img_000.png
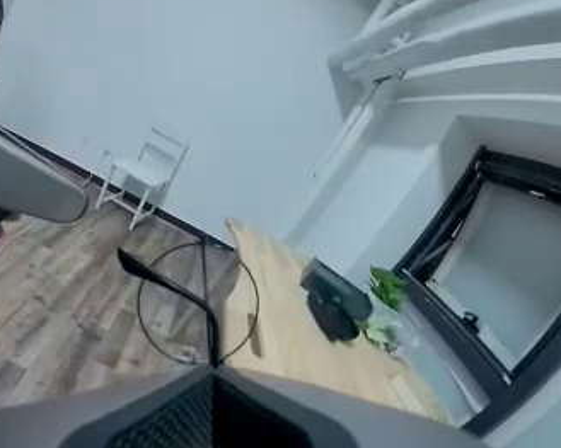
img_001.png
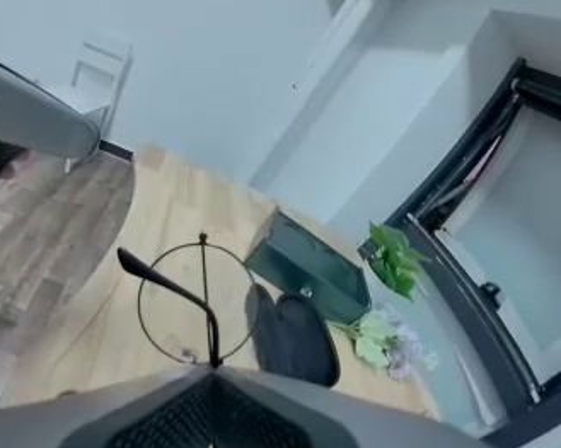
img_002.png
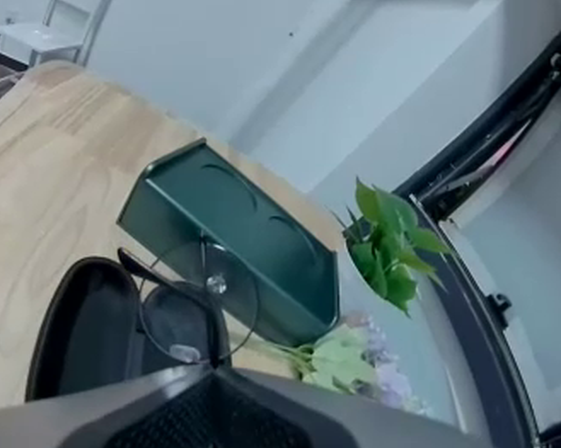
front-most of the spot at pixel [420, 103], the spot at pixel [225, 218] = spot at pixel [225, 218]
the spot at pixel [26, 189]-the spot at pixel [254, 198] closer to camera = spot at pixel [26, 189]
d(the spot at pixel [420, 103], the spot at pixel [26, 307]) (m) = 0.96
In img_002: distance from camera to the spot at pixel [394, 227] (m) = 0.33
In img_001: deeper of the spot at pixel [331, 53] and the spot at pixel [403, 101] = spot at pixel [331, 53]
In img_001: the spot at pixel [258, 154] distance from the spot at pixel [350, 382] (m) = 1.42
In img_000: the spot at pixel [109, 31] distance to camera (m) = 1.62
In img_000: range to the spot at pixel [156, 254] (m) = 1.76
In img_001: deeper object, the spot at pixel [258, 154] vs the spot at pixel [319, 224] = spot at pixel [258, 154]
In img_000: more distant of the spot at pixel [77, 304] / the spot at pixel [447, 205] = spot at pixel [447, 205]
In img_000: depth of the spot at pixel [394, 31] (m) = 1.22
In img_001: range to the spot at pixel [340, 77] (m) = 1.48
